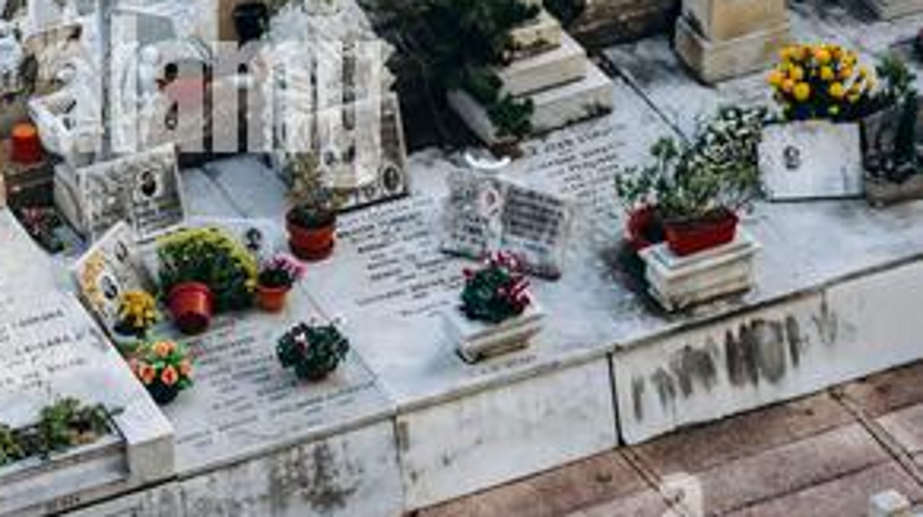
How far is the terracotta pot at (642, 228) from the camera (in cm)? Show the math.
Edge pixels: (642, 204), (642, 249)
Physical size ≈ 30.8 cm
Size in the image = 249 − 204 = 45 px
Focal length ≈ 4710 px
Depth = focal length × physical size / size in the image = 4710 × 30.8 / 45 = 3223.7 cm
